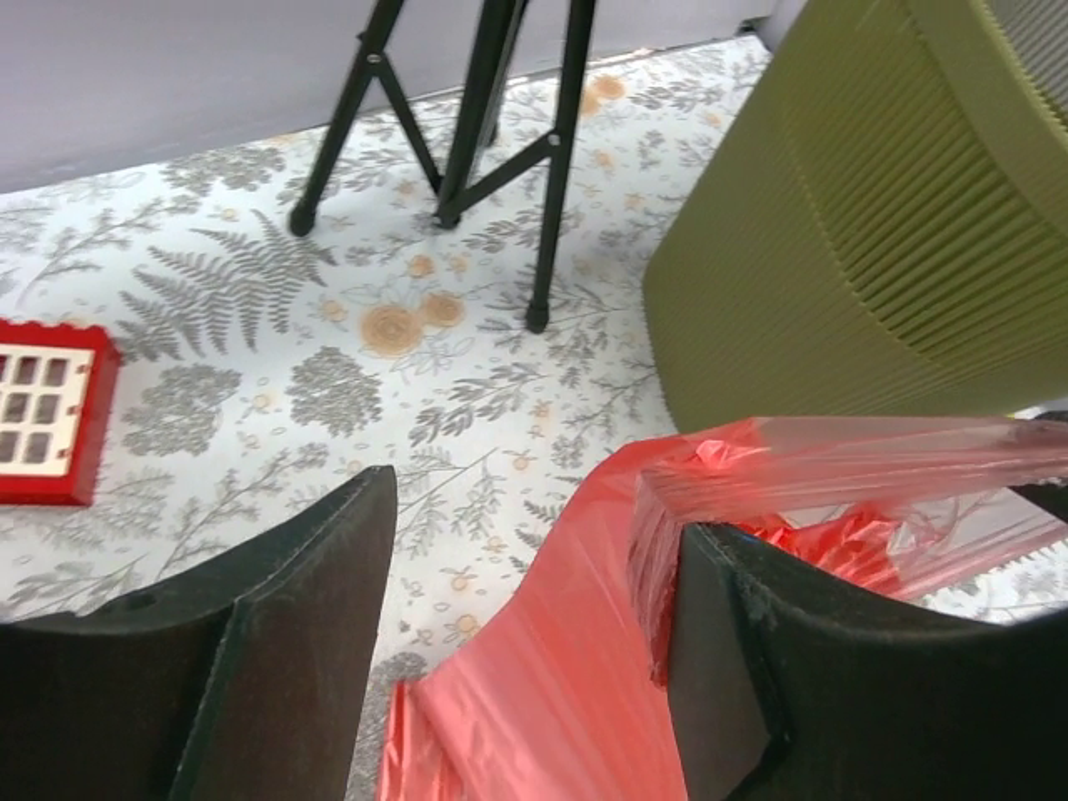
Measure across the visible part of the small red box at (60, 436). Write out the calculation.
Real size ~ 10.1 cm
Edges: (60, 326), (60, 504)
Size in the image = 504 - 326 = 178 px
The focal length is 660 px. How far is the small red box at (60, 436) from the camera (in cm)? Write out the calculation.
Depth = focal length * real size / size in the image = 660 * 10.1 / 178 = 37.4 cm
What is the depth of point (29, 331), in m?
0.361
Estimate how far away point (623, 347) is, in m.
0.495
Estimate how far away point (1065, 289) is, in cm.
23.4
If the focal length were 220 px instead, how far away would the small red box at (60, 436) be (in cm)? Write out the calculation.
Depth = focal length * real size / size in the image = 220 * 10.1 / 178 = 12.5 cm
